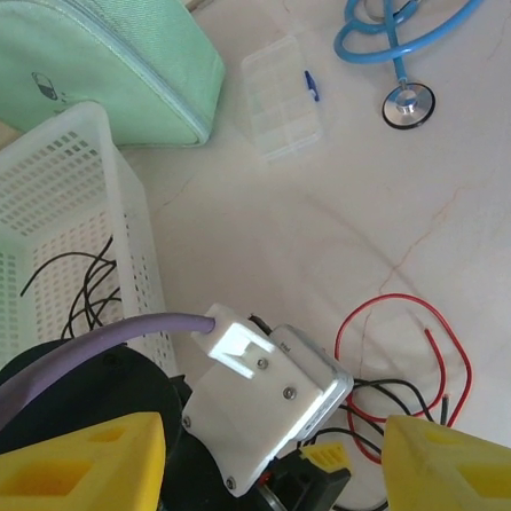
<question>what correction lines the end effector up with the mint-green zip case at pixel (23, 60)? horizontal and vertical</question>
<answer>To face the mint-green zip case head-on, the hand should translate 8.6 inches left and 2.6 inches up.</answer>
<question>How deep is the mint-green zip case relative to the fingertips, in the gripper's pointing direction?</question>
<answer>To be level with the mint-green zip case, the gripper must still advance 14.3 inches.</answer>
